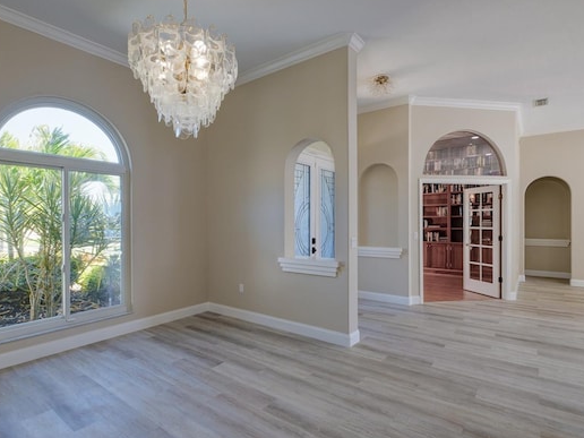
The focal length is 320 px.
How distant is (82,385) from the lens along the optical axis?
9.19ft

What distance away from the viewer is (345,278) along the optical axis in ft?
12.1

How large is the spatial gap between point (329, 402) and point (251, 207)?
107 inches

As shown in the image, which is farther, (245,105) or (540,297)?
(540,297)

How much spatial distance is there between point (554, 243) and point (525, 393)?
7.16 m

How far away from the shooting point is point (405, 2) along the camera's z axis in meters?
3.02

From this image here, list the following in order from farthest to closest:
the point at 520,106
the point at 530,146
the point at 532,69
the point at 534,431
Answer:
1. the point at 530,146
2. the point at 520,106
3. the point at 532,69
4. the point at 534,431

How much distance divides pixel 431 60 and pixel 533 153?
16.7ft

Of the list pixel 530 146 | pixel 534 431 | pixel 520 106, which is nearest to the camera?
pixel 534 431

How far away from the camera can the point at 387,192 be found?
5.83m

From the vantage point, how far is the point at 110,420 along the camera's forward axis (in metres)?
2.32

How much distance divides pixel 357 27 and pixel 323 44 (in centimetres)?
45

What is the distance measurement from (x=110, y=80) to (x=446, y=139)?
5450 millimetres

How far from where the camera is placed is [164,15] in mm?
3220

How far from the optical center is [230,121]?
4804 mm

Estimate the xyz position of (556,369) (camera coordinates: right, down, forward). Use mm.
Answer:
(2574, 1467, 3123)

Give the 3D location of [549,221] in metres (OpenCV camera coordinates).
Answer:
(6.61, 0.06, 8.23)

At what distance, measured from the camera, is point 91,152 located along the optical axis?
12.6 feet

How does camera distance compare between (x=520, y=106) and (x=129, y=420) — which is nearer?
(x=129, y=420)

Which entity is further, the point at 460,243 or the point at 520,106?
the point at 460,243

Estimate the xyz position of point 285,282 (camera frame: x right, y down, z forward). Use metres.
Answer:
(-0.08, 0.83, 4.19)

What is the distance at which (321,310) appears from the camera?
152 inches

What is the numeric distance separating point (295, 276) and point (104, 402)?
90.6 inches
